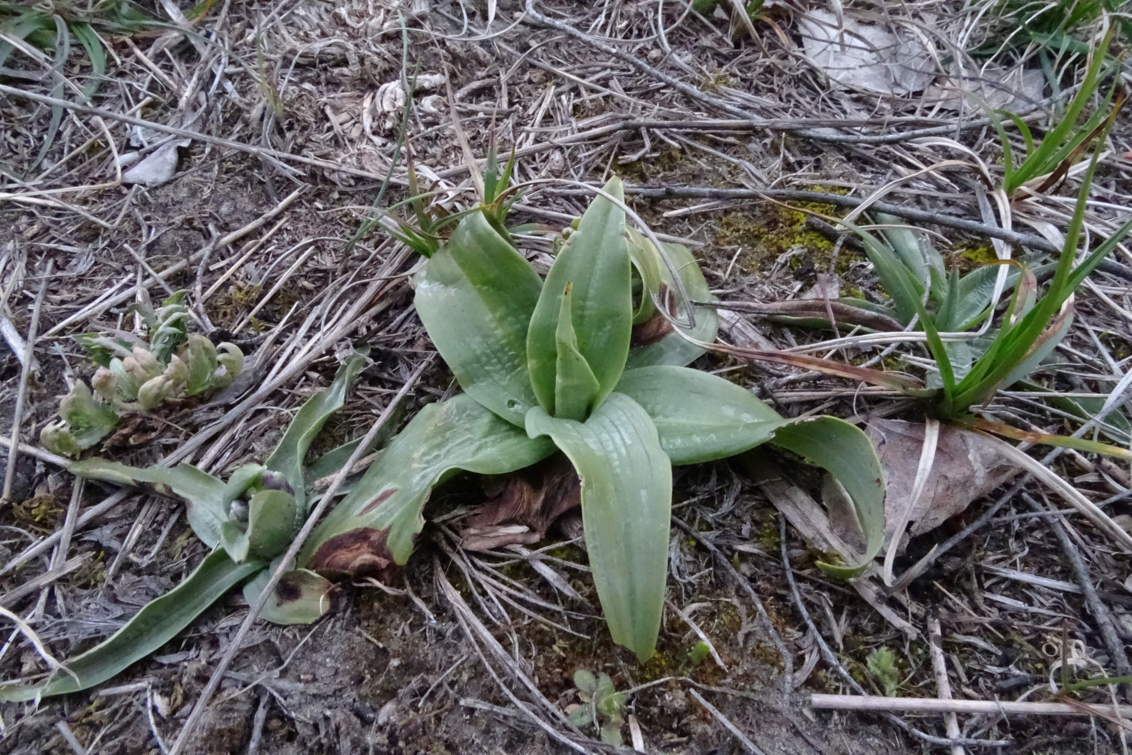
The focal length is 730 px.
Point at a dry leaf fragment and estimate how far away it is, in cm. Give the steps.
Pixel: (944, 478)
Opposite edges: (881, 465), (1017, 473)
Span in pixels = √((1017 − 881)² + (473 − 465)²) = 136 px
Real span ≈ 4.6 cm
Depth = focal length × real span / span in pixels = 730 × 4.6 / 136 = 24.7 cm
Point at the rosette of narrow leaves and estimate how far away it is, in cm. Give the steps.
Pixel: (580, 405)
Opposite edges: (430, 405), (865, 437)
Span in pixels = √((865 − 430)² + (437 − 405)²) = 436 px
Real span ≈ 14.6 cm
Depth = focal length × real span / span in pixels = 730 × 14.6 / 436 = 24.4 cm
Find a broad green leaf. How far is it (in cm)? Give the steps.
Pixel: (753, 423)
Opposite edges: (624, 376), (882, 496)
Span in pixels = √((882 − 624)² + (496 − 376)²) = 285 px
Real span ≈ 9.2 cm
Depth = focal length × real span / span in pixels = 730 × 9.2 / 285 = 23.6 cm
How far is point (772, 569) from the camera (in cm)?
24.0
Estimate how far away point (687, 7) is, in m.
0.41
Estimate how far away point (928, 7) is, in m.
0.41
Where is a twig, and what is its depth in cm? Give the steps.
Pixel: (844, 204)
Opposite edges: (559, 190), (1057, 249)
Span in pixels = √((1057 − 559)² + (249 − 190)²) = 501 px
Real span ≈ 21.7 cm
Depth = focal length × real span / span in pixels = 730 × 21.7 / 501 = 31.6 cm
